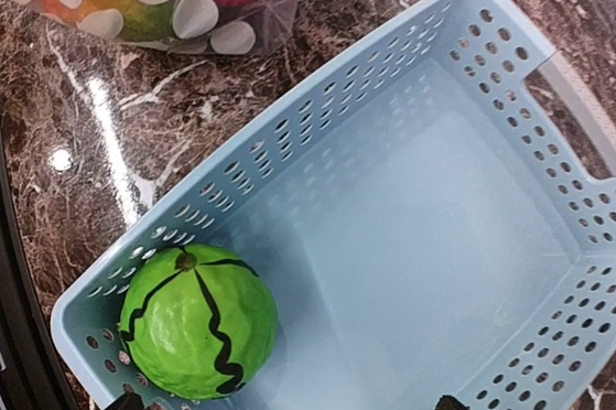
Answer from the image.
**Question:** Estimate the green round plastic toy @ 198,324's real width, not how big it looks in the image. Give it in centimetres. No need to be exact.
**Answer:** 7 cm

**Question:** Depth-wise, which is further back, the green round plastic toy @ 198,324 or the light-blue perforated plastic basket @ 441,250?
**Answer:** the light-blue perforated plastic basket

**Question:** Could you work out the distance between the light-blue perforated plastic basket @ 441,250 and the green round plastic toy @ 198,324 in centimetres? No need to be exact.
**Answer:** 16 cm

